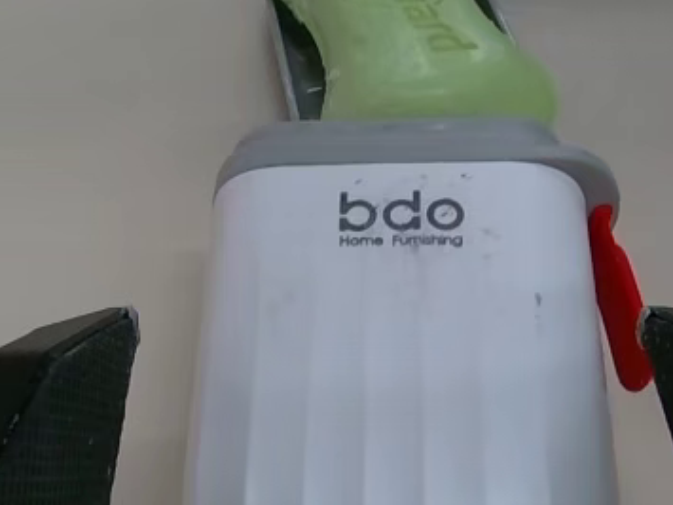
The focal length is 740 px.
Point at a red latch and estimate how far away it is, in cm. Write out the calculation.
Pixel: (618, 297)
Endpoints: (597, 209), (641, 387)
Span in the image = √((641 − 597)² + (387 − 209)²) = 183 px
Actual span ≈ 3.1 cm
Distance = focal length × actual span ÷ span in the image = 740 × 3.1 ÷ 183 = 12.5 cm
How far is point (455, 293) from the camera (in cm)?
10.7
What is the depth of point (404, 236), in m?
0.112
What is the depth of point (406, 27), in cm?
14.9
